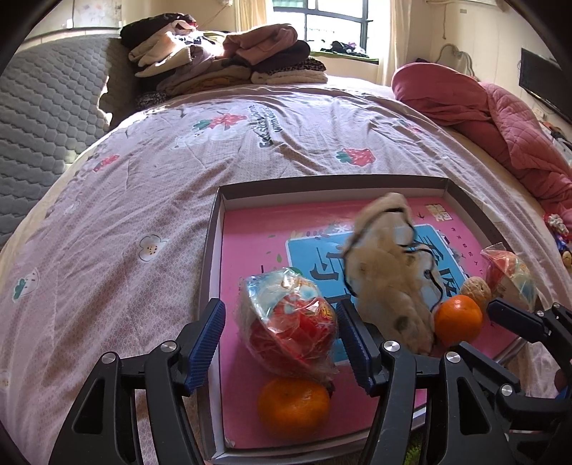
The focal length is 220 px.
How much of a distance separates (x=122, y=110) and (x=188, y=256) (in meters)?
1.022

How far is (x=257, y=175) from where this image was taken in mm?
271

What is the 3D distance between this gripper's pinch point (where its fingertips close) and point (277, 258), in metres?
0.060

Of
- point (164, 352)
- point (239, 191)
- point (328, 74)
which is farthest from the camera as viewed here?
point (328, 74)

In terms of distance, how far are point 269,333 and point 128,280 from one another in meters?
0.147

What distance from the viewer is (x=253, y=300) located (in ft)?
0.343

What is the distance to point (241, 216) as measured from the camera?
21.8 cm

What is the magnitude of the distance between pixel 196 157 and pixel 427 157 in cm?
41.2

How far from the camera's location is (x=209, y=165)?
0.288 metres

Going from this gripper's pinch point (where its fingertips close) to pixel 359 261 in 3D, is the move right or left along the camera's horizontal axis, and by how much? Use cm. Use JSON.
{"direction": "right", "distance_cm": 4.1}

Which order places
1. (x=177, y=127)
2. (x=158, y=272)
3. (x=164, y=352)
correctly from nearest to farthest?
(x=164, y=352)
(x=158, y=272)
(x=177, y=127)

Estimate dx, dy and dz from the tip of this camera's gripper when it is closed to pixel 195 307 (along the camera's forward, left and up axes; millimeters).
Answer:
(23, 66, -12)

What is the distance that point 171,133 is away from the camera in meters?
0.384

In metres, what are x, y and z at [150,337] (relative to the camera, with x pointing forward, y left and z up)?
(0.133, 0.098, -0.069)

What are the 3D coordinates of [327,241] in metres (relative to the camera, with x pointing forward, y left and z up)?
(0.197, -0.040, 0.004)

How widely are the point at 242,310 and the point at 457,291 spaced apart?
18.5 cm

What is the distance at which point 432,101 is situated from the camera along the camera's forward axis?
508mm

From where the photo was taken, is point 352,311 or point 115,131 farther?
point 115,131

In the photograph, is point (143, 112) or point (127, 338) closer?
point (127, 338)

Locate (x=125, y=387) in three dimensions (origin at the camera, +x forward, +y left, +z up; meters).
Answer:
(0.054, 0.059, -0.053)

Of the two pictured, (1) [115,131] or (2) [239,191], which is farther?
(1) [115,131]

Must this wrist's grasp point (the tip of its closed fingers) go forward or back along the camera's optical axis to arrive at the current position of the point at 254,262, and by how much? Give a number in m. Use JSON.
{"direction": "forward", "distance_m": 0.052}

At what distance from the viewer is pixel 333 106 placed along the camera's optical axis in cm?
47.4

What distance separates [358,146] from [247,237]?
0.270m

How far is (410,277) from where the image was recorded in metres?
0.098

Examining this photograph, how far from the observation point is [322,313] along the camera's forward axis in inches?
4.02

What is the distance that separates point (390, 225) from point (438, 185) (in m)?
0.217
